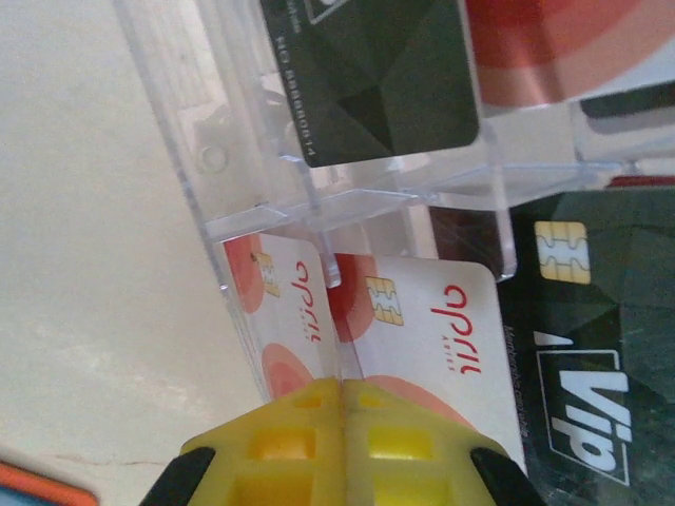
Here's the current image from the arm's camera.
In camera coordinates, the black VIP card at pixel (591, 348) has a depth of 0.072 metres.
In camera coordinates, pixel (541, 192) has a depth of 0.068 metres.
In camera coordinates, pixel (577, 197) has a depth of 0.065 metres.
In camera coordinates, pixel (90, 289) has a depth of 0.124 metres.
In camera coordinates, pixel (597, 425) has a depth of 0.076 metres.
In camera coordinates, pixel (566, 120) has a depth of 0.065 metres.
